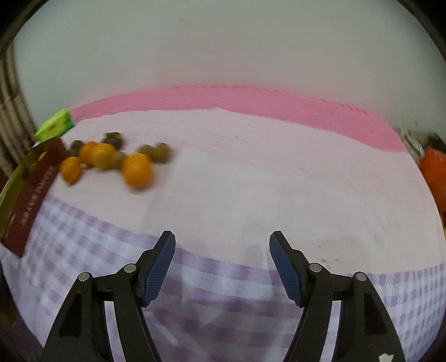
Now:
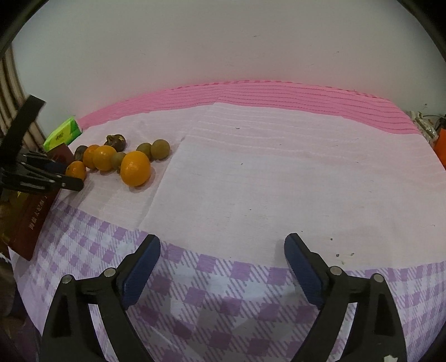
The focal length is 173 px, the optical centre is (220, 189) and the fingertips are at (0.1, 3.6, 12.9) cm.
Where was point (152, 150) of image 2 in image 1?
[153, 152]
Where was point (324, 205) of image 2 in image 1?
[314, 216]
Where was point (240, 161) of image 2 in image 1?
[240, 171]
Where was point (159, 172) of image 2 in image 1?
[160, 175]
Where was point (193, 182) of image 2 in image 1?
[194, 189]
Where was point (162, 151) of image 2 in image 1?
[163, 155]
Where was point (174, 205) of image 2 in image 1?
[177, 209]
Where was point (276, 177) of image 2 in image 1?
[273, 188]
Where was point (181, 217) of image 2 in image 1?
[183, 222]
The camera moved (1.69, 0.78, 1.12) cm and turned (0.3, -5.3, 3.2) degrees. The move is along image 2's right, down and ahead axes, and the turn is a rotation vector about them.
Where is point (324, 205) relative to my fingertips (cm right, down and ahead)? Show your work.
Same point in image 1: (314, 216)
Lens distortion: significant, but it mostly cancels in the depth
With the camera's turn undone = (314, 216) rotated by (-0.3, 5.3, -3.2) degrees = (337, 212)
Disparity in x = 337 - 324 = 13 px
Pixels from centre = 337 - 220 = 117 px
Depth = (focal length · move right - pixels from centre · move ahead) / disparity = (173 · 1.69 - 117 · 1.12) / 13 = (292.37 - 131.04) / 13 = 161.33 / 13 = 12.4 cm
Right of the camera ≈ 8.6 cm
Down from the camera ≈ 1.3 cm
From the fingertips = (right, down, depth) - fingertips = (8.6, 1.3, 12.4) - (0.1, 3.6, 12.9) = (8.5, -2.3, -0.5) cm
Would closing now pinch that exact spot? no
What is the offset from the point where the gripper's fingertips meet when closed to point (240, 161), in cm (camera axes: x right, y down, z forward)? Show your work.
Same point in image 1: (240, 171)
Lens distortion: small
With the camera's turn undone = (240, 171) rotated by (-0.3, 5.3, -3.2) degrees = (255, 170)
Disparity in x = 255 - 240 = 15 px
Pixels from centre = 255 - 220 = 35 px
Depth = (focal length · move right - pixels from centre · move ahead) / disparity = (173 · 1.69 - 35 · 1.12) / 15 = (292.37 - 39.2) / 15 = 253.17 / 15 = 16.9 cm
Right of the camera = (x - centre x) · depth / focal length = (240 - 220) · 16.9 / 173 = 2.0 cm
Down from the camera = (y - centre y) · depth / focal length = (161 - 189) · 16.9 / 173 = -2.7 cm
From the fingertips = (right, down, depth) - fingertips = (2.0, -2.7, 16.9) - (0.1, 3.6, 12.9) = (1.9, -6.3, 4.0) cm
Would closing now pinch that exact spot? no
